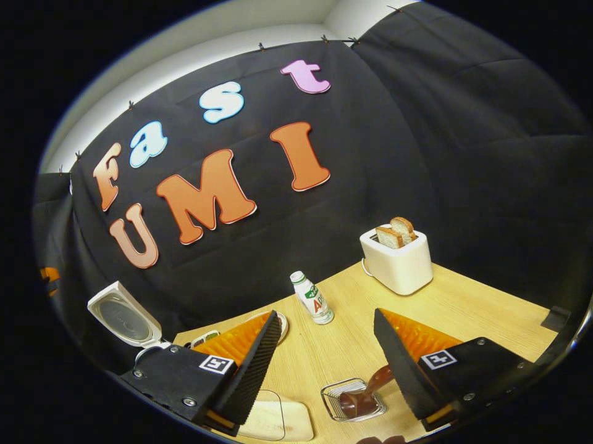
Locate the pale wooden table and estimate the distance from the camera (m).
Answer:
(468, 296), 0.280 m

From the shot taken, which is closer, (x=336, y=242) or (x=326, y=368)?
(x=326, y=368)

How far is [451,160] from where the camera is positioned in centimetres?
58.3

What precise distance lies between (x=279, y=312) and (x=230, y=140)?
731 millimetres

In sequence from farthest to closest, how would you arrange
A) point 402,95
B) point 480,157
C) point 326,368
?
point 402,95
point 480,157
point 326,368

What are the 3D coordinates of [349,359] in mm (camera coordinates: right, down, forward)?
(98, 326, 308)

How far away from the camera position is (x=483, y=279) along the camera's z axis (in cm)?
57.9

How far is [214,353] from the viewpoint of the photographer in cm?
7.7

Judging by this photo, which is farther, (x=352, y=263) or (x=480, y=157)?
(x=352, y=263)

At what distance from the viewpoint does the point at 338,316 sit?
1.555 ft

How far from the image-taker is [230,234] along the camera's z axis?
0.747 meters

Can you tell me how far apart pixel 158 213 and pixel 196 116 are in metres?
0.481

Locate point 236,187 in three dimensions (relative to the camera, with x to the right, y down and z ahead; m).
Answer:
(-0.227, -0.148, 0.716)

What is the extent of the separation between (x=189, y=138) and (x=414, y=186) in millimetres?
1001

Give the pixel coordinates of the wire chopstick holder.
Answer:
(354, 401)

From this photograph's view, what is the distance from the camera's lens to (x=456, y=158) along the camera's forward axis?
1.819 ft

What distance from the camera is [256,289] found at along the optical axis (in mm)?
797

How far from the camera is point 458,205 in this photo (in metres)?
0.640

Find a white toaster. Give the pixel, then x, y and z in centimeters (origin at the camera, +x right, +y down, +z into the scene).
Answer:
(398, 261), at (21.9, 9.9, 38.3)

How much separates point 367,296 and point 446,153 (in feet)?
2.305
